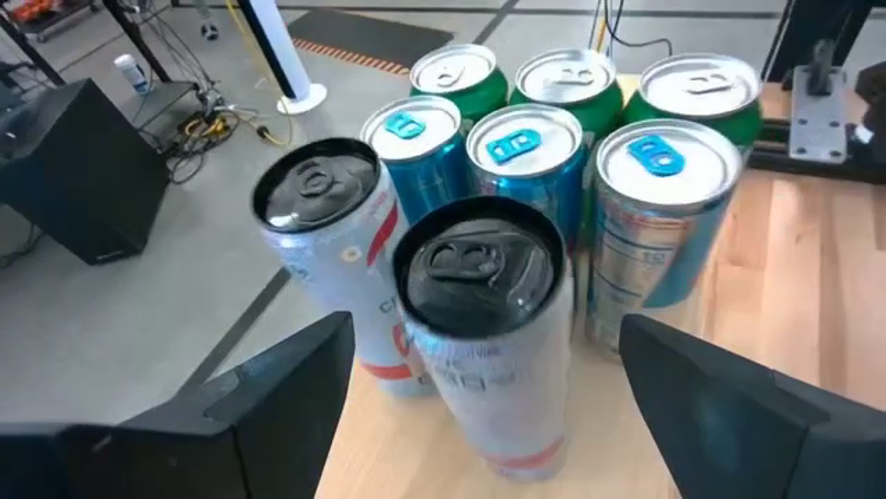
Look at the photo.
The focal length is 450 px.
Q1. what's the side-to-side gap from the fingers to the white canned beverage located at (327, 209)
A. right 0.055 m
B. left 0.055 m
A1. B

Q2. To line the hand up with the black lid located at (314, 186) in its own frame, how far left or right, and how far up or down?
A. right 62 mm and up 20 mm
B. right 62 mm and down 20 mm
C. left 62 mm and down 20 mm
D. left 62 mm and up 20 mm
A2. D

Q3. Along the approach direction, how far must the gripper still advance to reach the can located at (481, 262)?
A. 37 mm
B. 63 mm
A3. A

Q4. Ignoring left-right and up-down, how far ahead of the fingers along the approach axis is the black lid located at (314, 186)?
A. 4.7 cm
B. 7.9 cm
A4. B

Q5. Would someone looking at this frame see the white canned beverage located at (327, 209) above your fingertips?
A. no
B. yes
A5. B

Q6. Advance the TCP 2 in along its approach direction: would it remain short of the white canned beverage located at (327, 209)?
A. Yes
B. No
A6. A

